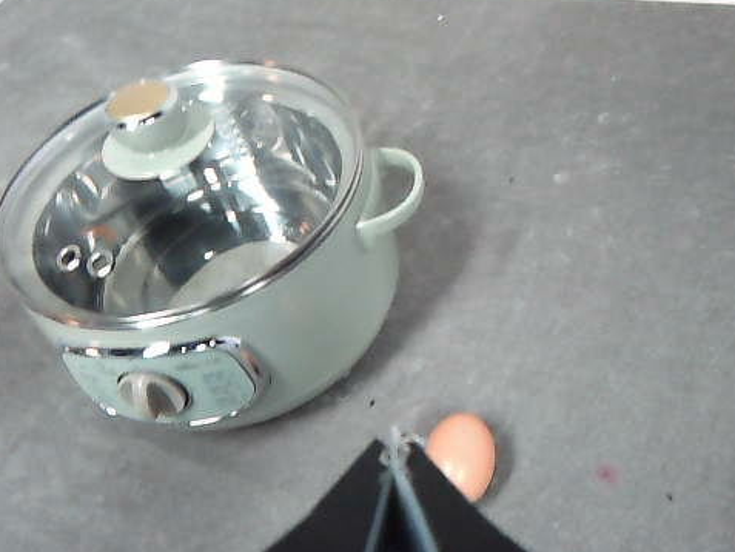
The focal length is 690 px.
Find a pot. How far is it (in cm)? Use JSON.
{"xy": [194, 238], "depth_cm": 53.0}
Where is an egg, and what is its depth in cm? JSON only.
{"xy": [461, 441], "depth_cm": 40.7}
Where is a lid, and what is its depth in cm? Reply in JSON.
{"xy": [188, 187], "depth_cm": 50.6}
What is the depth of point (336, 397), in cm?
48.2
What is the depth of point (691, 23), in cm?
66.4
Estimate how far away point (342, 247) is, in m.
0.407
